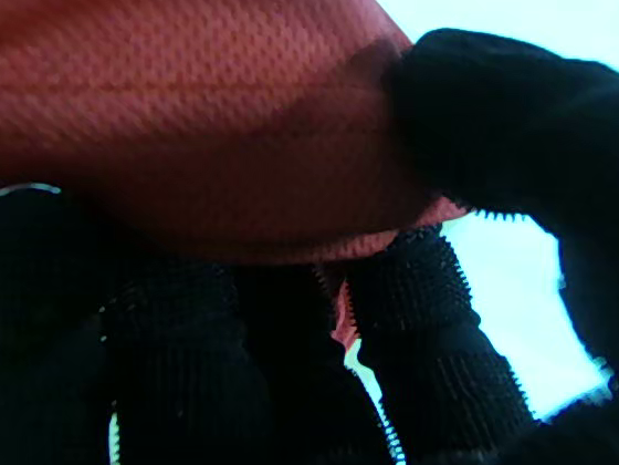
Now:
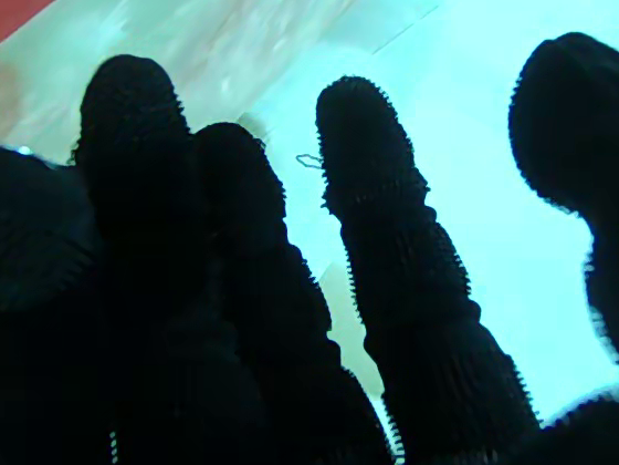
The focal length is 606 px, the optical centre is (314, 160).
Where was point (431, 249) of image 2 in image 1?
on the gripper
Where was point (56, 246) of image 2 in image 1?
on the gripper
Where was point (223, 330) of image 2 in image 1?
on the gripper
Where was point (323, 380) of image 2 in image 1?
on the gripper
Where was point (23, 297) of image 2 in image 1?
on the gripper
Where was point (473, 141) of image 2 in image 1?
out of view
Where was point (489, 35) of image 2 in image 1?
out of view
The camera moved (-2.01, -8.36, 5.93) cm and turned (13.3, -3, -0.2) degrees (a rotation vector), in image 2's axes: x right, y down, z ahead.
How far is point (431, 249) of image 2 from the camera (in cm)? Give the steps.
Same point in image 1: it moves with the camera, so can't triangulate
Depth by eye: about 11.0 cm
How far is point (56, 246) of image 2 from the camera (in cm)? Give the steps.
Same point in image 1: it moves with the camera, so can't triangulate
Depth by eye: about 8.2 cm
